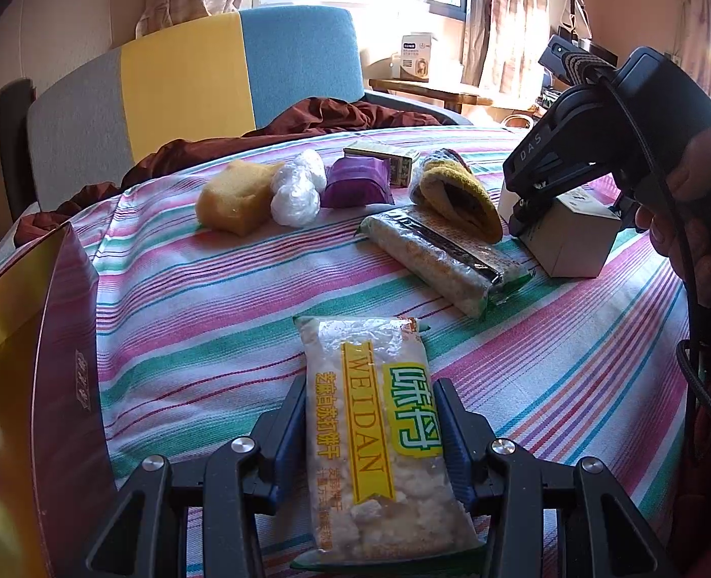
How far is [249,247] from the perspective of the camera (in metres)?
0.204

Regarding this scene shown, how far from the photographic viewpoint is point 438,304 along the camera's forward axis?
0.526ft

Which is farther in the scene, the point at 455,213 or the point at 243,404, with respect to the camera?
the point at 455,213

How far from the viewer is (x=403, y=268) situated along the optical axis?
0.185m

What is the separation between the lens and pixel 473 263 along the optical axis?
0.158 metres

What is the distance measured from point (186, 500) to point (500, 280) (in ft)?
0.527

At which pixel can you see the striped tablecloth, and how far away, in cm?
[196,305], 16.1 cm

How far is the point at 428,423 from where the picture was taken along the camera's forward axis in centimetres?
9.3

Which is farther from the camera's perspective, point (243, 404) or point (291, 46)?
point (291, 46)

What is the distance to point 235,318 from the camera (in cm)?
15.4

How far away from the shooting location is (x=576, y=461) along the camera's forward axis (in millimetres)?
89

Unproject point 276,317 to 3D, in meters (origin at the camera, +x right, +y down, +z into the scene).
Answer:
(-0.040, 0.014, 0.155)

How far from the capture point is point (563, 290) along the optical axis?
0.169 meters

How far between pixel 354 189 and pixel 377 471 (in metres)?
0.197

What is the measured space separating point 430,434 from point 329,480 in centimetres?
3.5

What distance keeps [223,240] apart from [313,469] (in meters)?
0.177

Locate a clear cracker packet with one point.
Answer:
(378, 437)

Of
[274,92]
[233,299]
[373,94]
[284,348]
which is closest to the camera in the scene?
[284,348]

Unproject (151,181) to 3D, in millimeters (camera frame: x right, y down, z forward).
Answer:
(-263, -141, 321)
